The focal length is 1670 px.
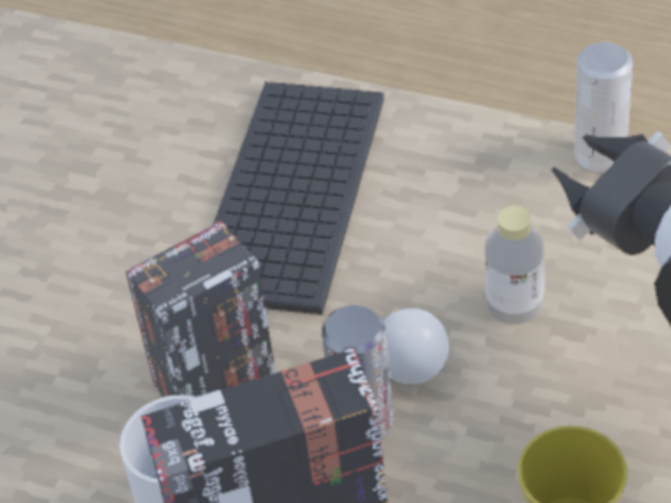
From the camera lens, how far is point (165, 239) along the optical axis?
5.419 feet

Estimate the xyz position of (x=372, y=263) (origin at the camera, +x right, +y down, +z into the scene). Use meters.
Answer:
(0.036, 0.012, 1.608)

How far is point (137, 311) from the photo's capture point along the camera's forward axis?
1444mm

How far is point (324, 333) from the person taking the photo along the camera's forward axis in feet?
4.535

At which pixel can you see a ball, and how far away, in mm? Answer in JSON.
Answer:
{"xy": [414, 346], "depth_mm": 1460}

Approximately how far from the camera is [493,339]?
1.534 m

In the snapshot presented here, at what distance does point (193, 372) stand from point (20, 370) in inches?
7.79

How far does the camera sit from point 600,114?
1602mm

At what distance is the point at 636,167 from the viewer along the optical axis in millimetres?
1392

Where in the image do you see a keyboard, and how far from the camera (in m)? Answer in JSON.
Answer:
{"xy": [300, 186], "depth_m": 1.662}

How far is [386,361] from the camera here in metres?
1.406

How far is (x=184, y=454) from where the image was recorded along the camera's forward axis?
1231mm

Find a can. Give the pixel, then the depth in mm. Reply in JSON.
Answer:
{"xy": [601, 99], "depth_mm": 1587}

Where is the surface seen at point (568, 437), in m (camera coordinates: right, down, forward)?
(0.191, 0.152, 1.365)

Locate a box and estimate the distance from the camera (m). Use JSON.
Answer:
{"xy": [272, 482], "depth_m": 1.267}
